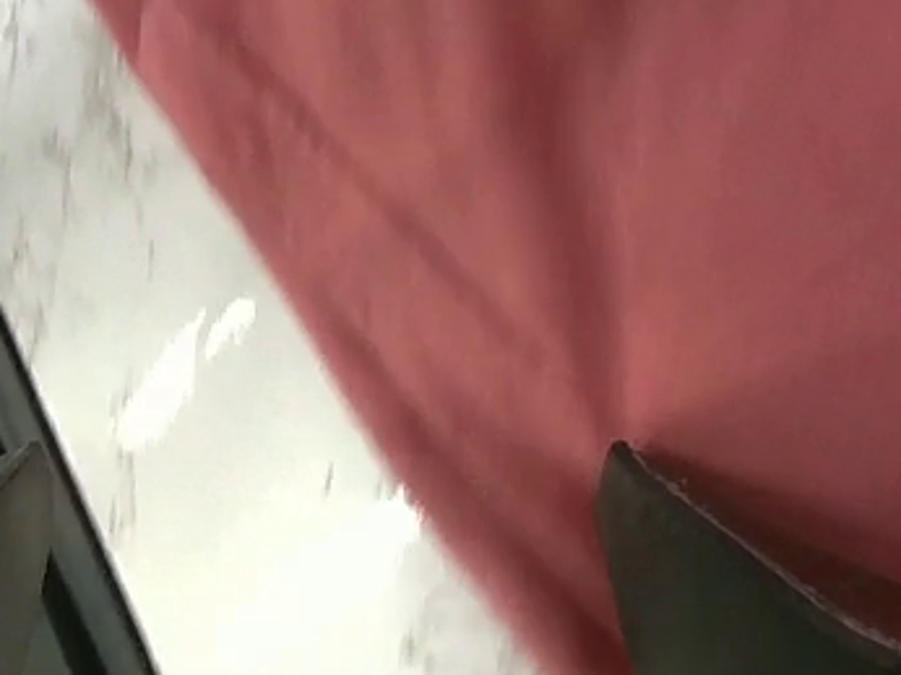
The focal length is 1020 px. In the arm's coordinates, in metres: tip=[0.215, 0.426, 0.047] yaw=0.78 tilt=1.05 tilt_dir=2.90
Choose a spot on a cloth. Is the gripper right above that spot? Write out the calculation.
Cloth: at (680, 84)
Going straight down, the gripper lands at: (455, 453)
Offset right in the picture: about 0.039 m
Offset up in the picture: about 0.057 m
Picture right, in the arm's axes = (cos(yaw), sin(yaw)) = (cos(0.78), sin(0.78)) = (0.711, 0.703)
Picture up, in the arm's axes = (-sin(yaw), cos(yaw)) = (-0.703, 0.711)
Move = offset right * picture right + offset up * picture up = 0.039 * (0.711, 0.703) + 0.057 * (-0.703, 0.711) = (-0.012, 0.068) m
New position = tip + move = (0.215, 0.426) + (-0.012, 0.068) = (0.203, 0.494) m
Length of the move = sqrt((-0.012)^2 + 0.068^2) = 0.069 m
Lined up (within 0.02 m)? 0.069 >= 0.02, so no
